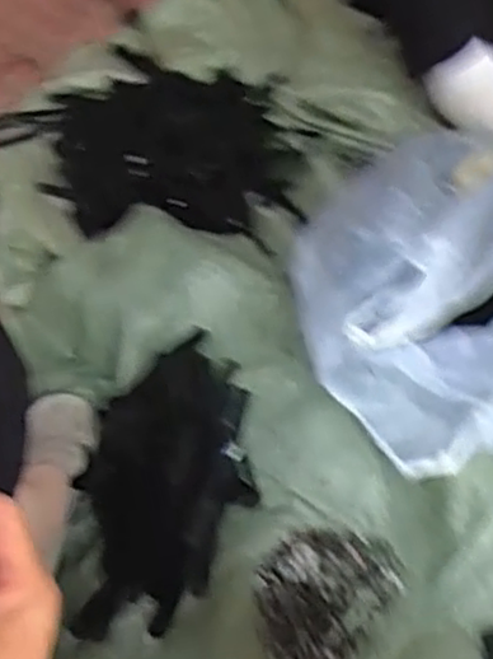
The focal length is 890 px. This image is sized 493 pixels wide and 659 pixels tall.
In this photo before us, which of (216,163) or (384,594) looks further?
(216,163)

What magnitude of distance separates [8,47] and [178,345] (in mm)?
532

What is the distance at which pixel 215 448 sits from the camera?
818 millimetres

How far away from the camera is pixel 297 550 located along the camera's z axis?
0.801 meters

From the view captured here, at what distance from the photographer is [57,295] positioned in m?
0.874

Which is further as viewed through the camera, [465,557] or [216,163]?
[216,163]

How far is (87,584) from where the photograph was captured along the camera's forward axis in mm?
772

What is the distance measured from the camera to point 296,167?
1025mm

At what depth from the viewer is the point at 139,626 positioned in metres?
0.764

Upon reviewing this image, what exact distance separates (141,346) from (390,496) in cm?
27.8

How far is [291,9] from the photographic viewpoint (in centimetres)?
114.1

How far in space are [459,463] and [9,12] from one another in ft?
2.770

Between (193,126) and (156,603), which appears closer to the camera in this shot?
(156,603)

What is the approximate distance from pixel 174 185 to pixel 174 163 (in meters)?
0.031

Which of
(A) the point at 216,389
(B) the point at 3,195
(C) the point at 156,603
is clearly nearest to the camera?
(C) the point at 156,603

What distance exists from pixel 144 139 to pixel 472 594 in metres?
0.593

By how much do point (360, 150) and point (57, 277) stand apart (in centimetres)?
39.4

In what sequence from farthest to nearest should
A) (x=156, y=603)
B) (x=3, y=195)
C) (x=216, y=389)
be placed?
1. (x=3, y=195)
2. (x=216, y=389)
3. (x=156, y=603)

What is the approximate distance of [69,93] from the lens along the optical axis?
105.2 centimetres

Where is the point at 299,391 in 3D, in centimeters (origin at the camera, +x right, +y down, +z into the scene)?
(4.9, 5.9, 84.1)

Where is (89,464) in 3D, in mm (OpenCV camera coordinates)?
(-141, 122, 787)

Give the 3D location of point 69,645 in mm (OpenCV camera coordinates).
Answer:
(-153, 273, 755)

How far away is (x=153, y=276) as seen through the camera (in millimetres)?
862
